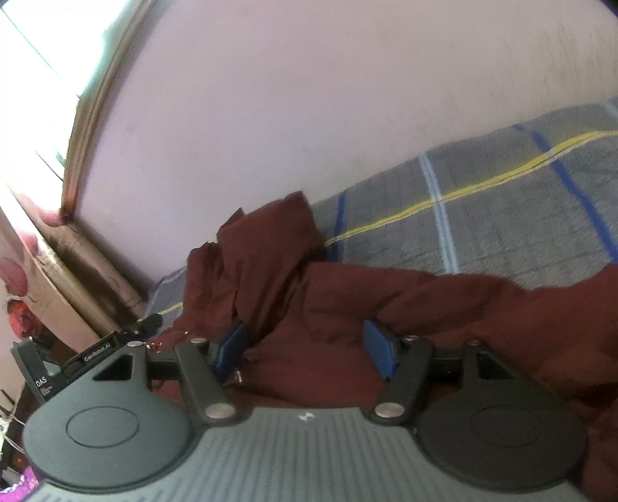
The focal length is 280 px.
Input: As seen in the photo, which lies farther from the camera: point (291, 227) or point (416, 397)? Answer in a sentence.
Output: Of point (291, 227) and point (416, 397), the more remote from the camera is point (291, 227).
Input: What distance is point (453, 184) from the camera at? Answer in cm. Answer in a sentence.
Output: Point (453, 184) has a depth from the camera of 21.0 cm.
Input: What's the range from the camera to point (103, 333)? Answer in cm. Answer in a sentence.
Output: From the lens, point (103, 333) is about 65.1 cm away.
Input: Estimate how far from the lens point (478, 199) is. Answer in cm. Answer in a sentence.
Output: The distance between the lens and point (478, 199) is 18.1 cm.
